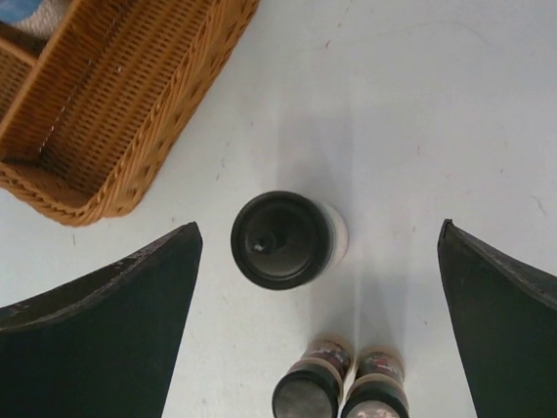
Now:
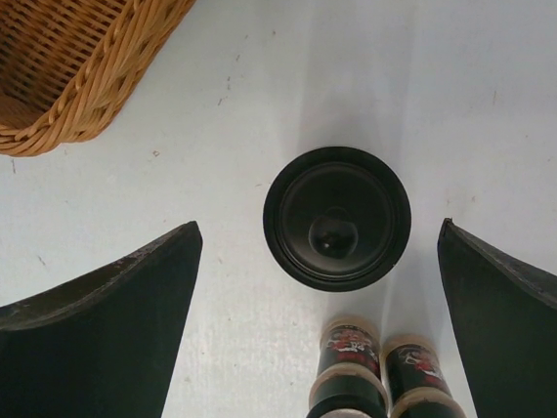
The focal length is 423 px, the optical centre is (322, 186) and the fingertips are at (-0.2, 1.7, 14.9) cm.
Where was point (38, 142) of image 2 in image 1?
[90, 215]
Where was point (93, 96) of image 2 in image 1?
[126, 180]
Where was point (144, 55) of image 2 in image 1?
[161, 150]
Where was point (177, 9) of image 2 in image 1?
[183, 116]
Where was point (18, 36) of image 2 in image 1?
[79, 148]
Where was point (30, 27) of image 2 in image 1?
[87, 141]
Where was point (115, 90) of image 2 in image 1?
[142, 176]
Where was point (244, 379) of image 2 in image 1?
[249, 397]
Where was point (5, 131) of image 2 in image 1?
[69, 210]
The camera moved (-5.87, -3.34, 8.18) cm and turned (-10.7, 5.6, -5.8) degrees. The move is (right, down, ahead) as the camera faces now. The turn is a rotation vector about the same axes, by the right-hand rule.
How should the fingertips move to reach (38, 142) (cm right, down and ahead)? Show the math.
Match in image 1: (90, 215)
Lens distortion: small
With the camera's turn undone = (90, 215) rotated by (10.7, -5.6, 5.8) degrees = (32, 107)
Shift in y = 107 − 142 = -35 px
Pixels from centre = 107 − 186 = -79 px
Depth = (focal length × move down − pixels from centre × move ahead) / shift = (423 × (-3.34) − (-79) × 8.18) / (-35) = (-1412.82 − (-646.22)) / (-35) = -766.6 / (-35) = 21.9 cm
Right of the camera ≈ -14.9 cm
Down from the camera ≈ -2.3 cm
From the fingertips = (right, down, depth) − fingertips = (-14.9, -2.3, 21.9) − (-0.2, 1.7, 14.9) = (-14.7, -4.0, 7.0) cm
Between the fingers? no
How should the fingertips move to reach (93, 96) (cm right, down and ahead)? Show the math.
Match in image 1: (126, 180)
Lens distortion: small
With the camera's turn undone = (126, 180) rotated by (10.7, -5.6, 5.8) degrees = (73, 74)
Shift in y = 74 − 96 = -22 px
Pixels from centre = 74 − 186 = -112 px
Depth = (focal length × move down − pixels from centre × move ahead) / shift = (423 × (-3.34) − (-112) × 8.18) / (-22) = (-1412.82 − (-916.16)) / (-22) = -496.66 / (-22) = 22.6 cm
Right of the camera ≈ -12.4 cm
Down from the camera ≈ -4.9 cm
From the fingertips = (right, down, depth) − fingertips = (-12.4, -4.9, 22.6) − (-0.2, 1.7, 14.9) = (-12.2, -6.6, 7.7) cm
Between the fingers? no
